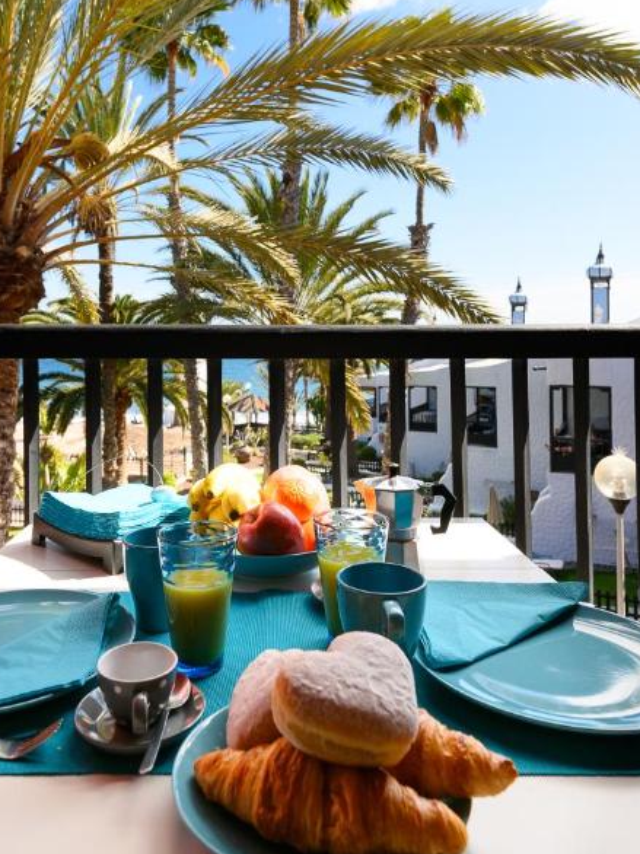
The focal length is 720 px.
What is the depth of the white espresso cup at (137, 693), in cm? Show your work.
Edge pixels: (137, 641), (137, 735)
Actual size ≈ 7.4 cm
Apparent size = 735 - 641 = 94 px
Depth = focal length × actual size / apparent size = 720 × 7.4 / 94 = 56.7 cm
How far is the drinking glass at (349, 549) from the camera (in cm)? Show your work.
Edge pixels: (336, 508), (336, 635)
Actual size ≈ 14.8 cm
Apparent size = 635 - 508 = 127 px
Depth = focal length × actual size / apparent size = 720 × 14.8 / 127 = 83.9 cm
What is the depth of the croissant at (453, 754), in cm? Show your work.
Edge pixels: (418, 724), (516, 778)
Actual size ≈ 6.7 cm
Apparent size = √((516 - 418)² + (778 - 724)²) = 112 px
Depth = focal length × actual size / apparent size = 720 × 6.7 / 112 = 43.1 cm
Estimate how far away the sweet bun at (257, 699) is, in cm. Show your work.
Edge pixels: (261, 653), (252, 747)
Actual size ≈ 6.3 cm
Apparent size = √((261 - 252)² + (747 - 653)²) = 94 px
Depth = focal length × actual size / apparent size = 720 × 6.3 / 94 = 48.3 cm
